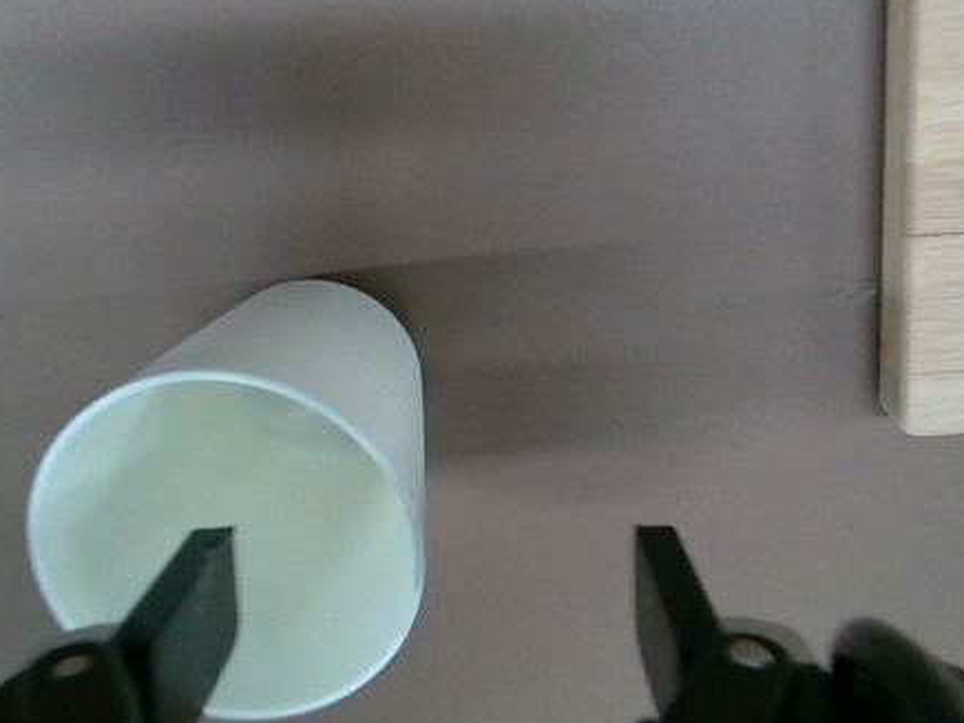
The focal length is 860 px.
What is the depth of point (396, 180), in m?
0.219
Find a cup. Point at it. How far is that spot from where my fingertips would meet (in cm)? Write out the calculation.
Where the fingertips would meet: pixel (430, 553), depth ~ 16.4 cm
Cup: pixel (273, 427), depth ~ 23.3 cm
Ahead = object depth - fingertip depth = 23.3 - 16.4 = 6.9 cm
Right of the fingertips ~ -4.8 cm
Down from the fingertips ~ -0.9 cm
Straight-line distance = sqrt(ahead**2 + right**2 + down**2) = sqrt(6.9**2 + (-4.8)**2 + (-0.9)**2) = 8.5 cm
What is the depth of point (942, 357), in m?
0.213
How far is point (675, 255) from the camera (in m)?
0.223
